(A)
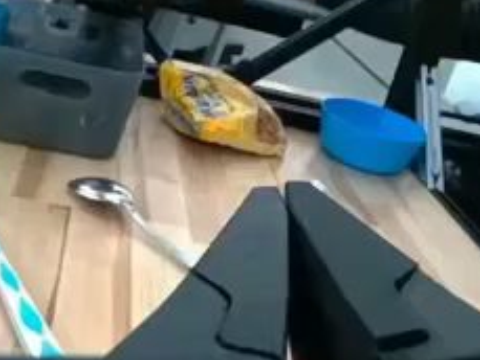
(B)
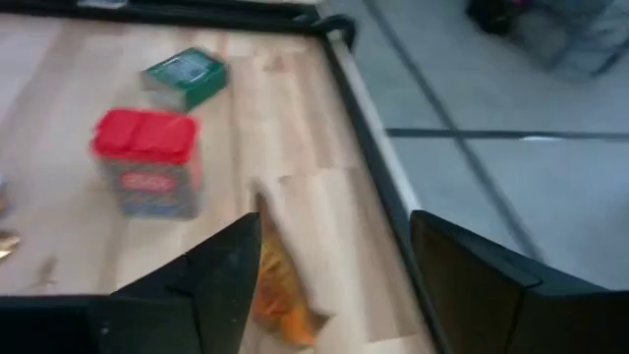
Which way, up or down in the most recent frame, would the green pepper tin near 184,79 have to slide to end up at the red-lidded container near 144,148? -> down
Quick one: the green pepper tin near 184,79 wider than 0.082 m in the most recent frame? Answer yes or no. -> no
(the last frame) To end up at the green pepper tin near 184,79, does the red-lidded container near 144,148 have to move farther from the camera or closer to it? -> farther
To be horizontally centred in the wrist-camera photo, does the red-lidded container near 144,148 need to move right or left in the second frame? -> right
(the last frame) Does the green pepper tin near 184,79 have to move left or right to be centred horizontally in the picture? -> right
